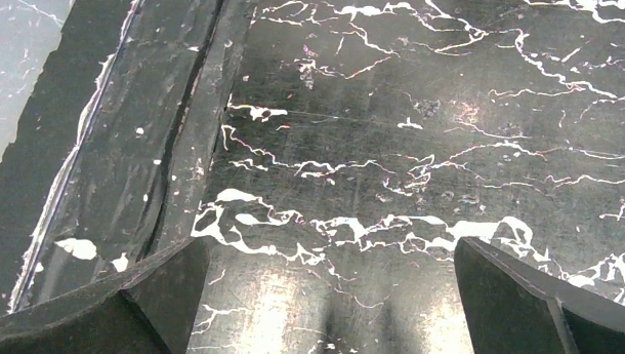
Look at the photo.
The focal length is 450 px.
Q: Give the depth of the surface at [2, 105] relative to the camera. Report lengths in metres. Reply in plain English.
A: The surface at [2, 105] sits about 0.352 meters away.
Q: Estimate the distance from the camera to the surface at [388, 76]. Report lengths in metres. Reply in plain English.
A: It's 0.320 meters away.
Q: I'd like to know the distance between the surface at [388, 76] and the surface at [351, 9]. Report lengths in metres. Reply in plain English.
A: About 0.066 meters apart.
